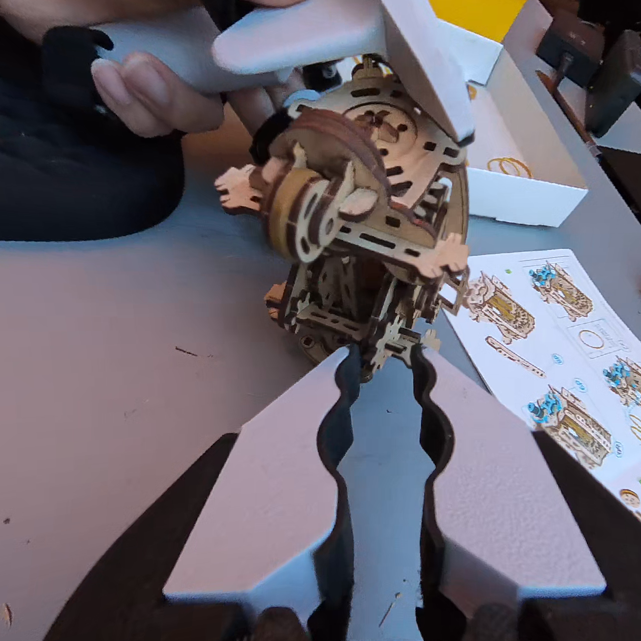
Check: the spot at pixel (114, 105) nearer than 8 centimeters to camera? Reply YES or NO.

NO.

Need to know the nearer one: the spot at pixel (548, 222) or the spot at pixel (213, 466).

spot at pixel (213, 466)

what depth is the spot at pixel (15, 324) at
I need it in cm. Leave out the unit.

17.7

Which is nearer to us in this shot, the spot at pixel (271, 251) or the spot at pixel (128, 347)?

spot at pixel (128, 347)

